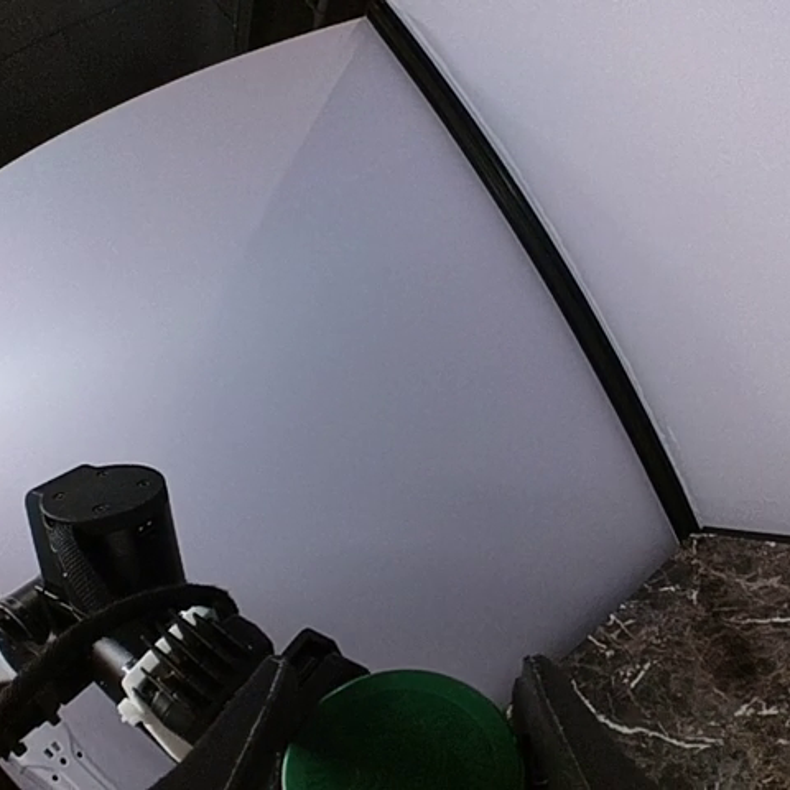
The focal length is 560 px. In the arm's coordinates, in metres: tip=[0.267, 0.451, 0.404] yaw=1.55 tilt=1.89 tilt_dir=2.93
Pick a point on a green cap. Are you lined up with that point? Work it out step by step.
Green cap: pixel (405, 754)
Where the gripper would land if lowered straight down: below the picture
Error right in the picture ≈ -0.003 m
Error up in the picture ≈ -0.015 m, after correcting for the viewing angle (in raw pixels, the point is above the landing spot)
Picture right, in the arm's axes = (cos(yaw), sin(yaw)) = (cos(1.55), sin(1.55)) = (0.021, 1.000)
Picture up, in the arm's axes = (-sin(yaw), cos(yaw)) = (-1.000, 0.021)
Move = error right · picture right + error up · picture up = -0.003 · (0.021, 1.000) + (-0.015) · (-1.000, 0.021) = (0.015, -0.003) m
New position = tip + move = (0.267, 0.451) + (0.015, -0.003) = (0.282, 0.448) m
Distance to move = √(0.015² + (-0.003)²) = 0.015 m
Lined up (within 0.02 m)? 0.015 < 0.02, so yes
